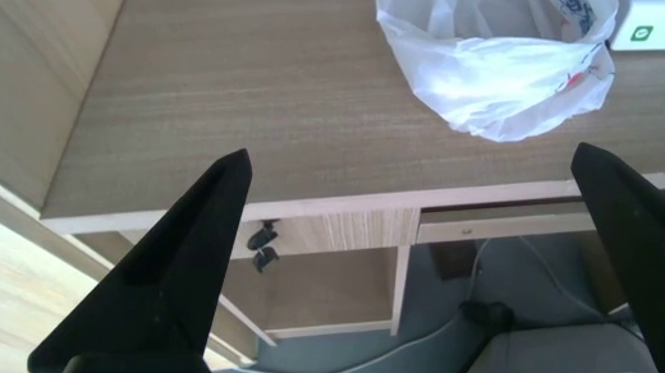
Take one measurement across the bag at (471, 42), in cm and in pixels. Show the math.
Physical span: about 18.1 cm
Opposite edges: (386, 42), (605, 42)
Span in pixels = 605 - 386 = 219 px
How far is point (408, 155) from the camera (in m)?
0.37
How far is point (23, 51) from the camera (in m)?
0.34
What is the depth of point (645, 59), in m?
0.44
